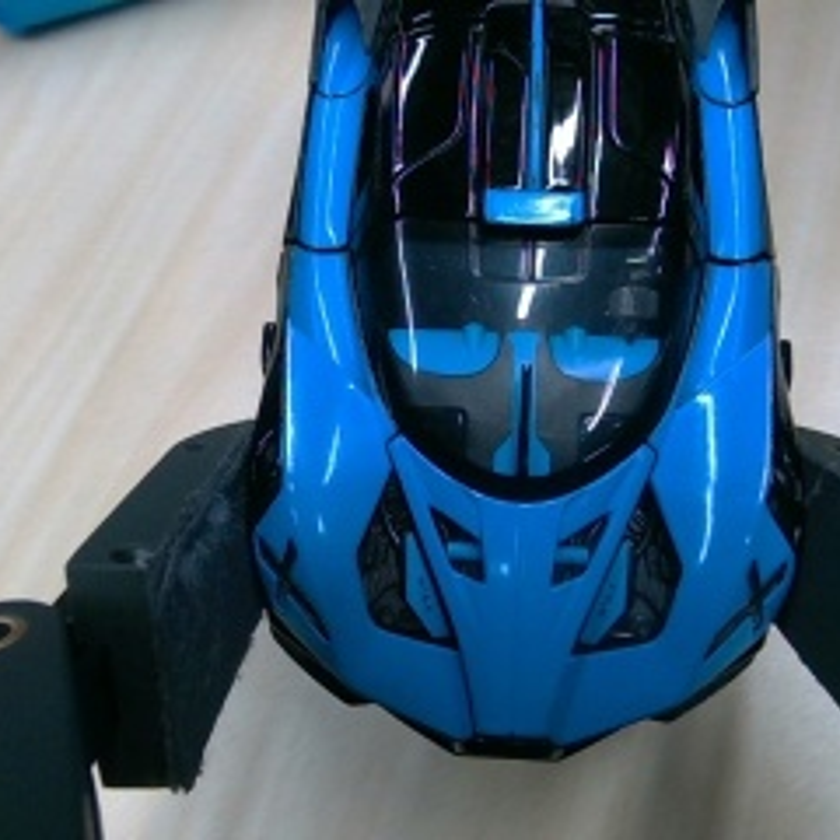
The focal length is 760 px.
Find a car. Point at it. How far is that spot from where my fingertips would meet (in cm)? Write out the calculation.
Where the fingertips would meet: at (509, 470), depth: about 11.4 cm
Car: at (523, 502), depth: about 7.8 cm
Ahead = object depth - fingertip depth = 7.8 - 11.4 = -3.6 cm
Right of the fingertips: about -0.2 cm
Down from the fingertips: about 0.1 cm
Distance = sqrt(ahead^2 + right^2 + down^2) = sqrt((-3.6)^2 + (-0.2)^2 + 0.1^2) = 3.6 cm
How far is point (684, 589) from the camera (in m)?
0.078
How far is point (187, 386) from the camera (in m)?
0.180
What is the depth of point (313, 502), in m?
0.081
